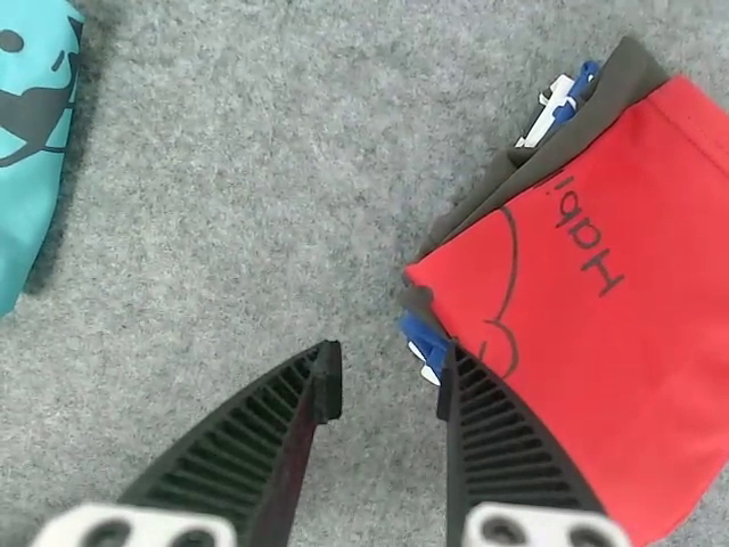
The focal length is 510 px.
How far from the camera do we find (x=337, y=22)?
0.253m

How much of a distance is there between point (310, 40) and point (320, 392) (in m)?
0.195

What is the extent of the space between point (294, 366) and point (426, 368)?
157mm

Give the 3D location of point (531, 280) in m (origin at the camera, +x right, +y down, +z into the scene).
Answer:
(0.066, 0.003, 0.219)

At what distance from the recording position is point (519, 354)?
211mm

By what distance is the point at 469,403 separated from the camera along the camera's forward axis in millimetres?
109

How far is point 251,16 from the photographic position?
247 mm

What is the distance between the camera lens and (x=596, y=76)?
0.793 ft

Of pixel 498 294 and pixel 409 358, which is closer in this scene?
pixel 498 294

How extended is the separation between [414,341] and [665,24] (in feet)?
0.708

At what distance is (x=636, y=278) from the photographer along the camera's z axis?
224 millimetres

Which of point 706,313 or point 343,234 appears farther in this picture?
point 343,234

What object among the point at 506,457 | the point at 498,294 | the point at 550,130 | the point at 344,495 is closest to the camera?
the point at 506,457

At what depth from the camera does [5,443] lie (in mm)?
259

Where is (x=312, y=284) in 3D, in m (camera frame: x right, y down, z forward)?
(-0.033, 0.005, 0.268)

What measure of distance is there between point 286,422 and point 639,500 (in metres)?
0.174

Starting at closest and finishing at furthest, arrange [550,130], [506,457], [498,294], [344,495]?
[506,457], [498,294], [550,130], [344,495]

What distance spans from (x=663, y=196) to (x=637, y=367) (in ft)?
0.255

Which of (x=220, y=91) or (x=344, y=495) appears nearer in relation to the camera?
(x=220, y=91)

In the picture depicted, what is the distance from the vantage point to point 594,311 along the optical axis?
0.220m

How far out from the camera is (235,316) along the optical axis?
0.265 m

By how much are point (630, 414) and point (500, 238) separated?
3.51 inches

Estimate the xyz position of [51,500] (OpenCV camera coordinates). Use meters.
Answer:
(-0.169, 0.118, 0.267)
